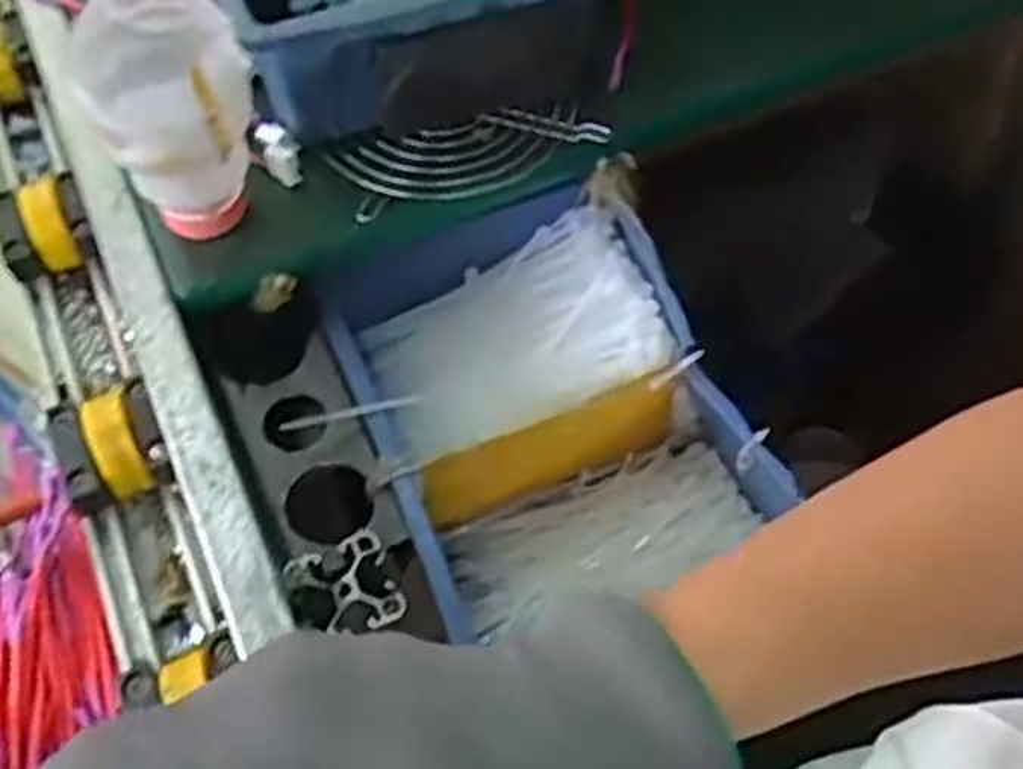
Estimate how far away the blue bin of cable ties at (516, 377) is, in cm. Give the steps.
Edges: (457, 227), (653, 589)
True span ≈ 20.1 cm
Span in the image = √((653 − 457)² + (589 − 227)²) = 412 px
Focal length ≈ 1030 px
Depth = focal length × true span ÷ span in the image = 1030 × 20.1 ÷ 412 = 50.2 cm
